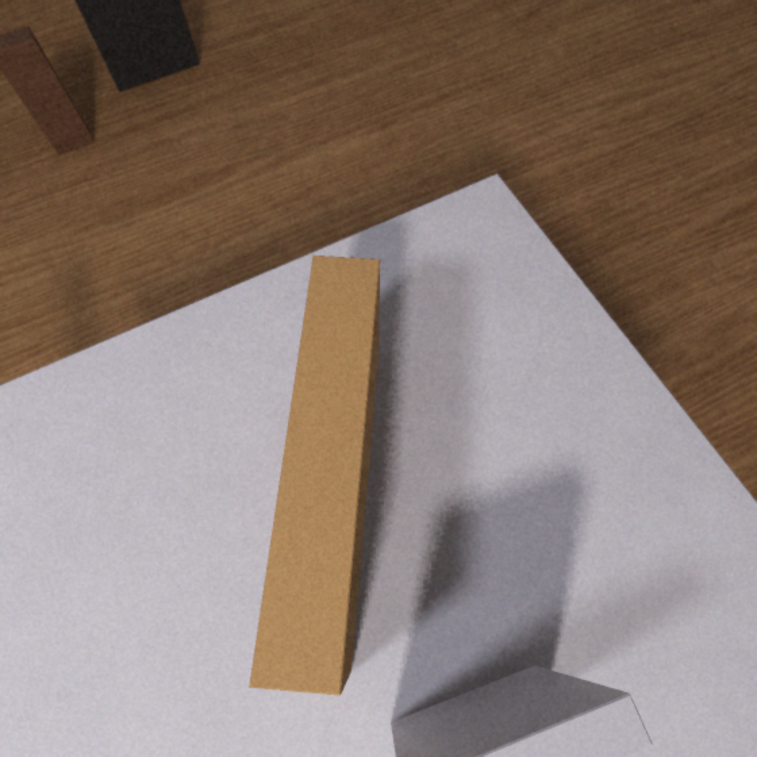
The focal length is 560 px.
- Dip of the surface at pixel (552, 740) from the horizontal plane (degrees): 0
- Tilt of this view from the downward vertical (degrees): 23
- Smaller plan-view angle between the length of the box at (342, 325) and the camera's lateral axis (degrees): 86
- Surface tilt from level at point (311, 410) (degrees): 0
